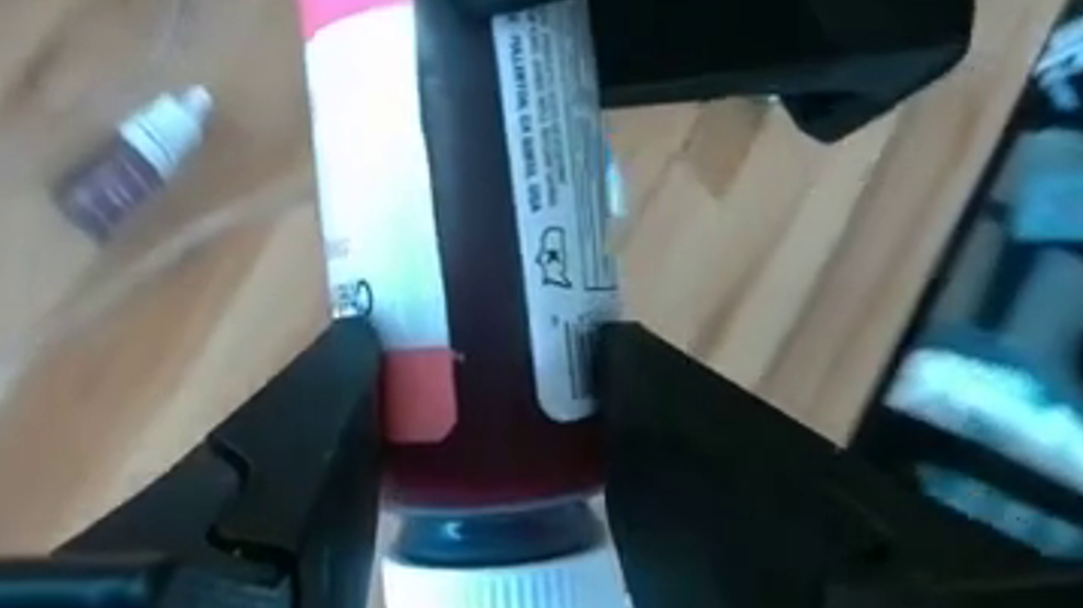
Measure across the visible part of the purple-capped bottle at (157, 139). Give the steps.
Actual size: about 4.9 cm
Endpoints: (72, 219), (207, 93)
Size in the image = sqrt((207 - 72)^2 + (219 - 93)^2) = 185 px
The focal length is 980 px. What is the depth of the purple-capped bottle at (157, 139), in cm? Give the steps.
Distance from the camera = focal length * actual size / size in the image = 980 * 4.9 / 185 = 26.0 cm
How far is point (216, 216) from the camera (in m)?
0.28
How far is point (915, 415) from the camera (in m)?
0.55
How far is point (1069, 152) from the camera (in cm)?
58.4
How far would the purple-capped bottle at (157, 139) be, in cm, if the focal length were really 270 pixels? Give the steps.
Distance from the camera = focal length * actual size / size in the image = 270 * 4.9 / 185 = 7.2 cm
